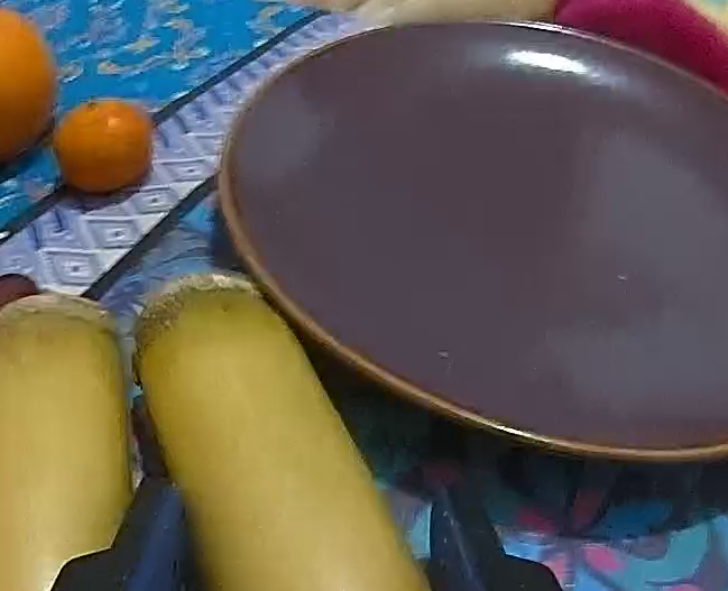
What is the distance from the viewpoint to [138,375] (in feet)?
0.45

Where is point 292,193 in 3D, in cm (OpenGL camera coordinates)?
(-2.0, 2.9, -19.3)

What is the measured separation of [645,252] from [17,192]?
203 millimetres

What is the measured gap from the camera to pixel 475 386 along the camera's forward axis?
0.485ft

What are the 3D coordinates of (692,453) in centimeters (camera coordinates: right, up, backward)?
(6.7, -3.1, -12.6)

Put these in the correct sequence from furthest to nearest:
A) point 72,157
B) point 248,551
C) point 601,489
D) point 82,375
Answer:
1. point 72,157
2. point 601,489
3. point 82,375
4. point 248,551

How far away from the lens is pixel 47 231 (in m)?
0.20

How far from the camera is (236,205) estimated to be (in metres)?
0.17

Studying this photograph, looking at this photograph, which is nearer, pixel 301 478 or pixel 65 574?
pixel 65 574

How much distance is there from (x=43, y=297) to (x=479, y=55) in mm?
187

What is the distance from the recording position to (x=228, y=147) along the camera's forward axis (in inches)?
7.57

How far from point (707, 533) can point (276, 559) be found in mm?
101

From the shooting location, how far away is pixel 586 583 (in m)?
0.13

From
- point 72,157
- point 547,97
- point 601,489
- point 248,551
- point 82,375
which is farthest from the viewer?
point 547,97

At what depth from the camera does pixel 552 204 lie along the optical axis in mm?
205

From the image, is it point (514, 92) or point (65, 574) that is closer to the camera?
point (65, 574)

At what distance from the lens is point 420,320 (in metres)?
0.17

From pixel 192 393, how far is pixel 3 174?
0.497ft

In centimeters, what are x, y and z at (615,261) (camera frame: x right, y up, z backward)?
(7.1, 1.0, -18.9)

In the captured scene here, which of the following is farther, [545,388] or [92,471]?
[545,388]

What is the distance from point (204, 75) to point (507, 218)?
14.4cm

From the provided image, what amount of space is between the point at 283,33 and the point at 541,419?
0.23 meters

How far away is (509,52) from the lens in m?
0.26
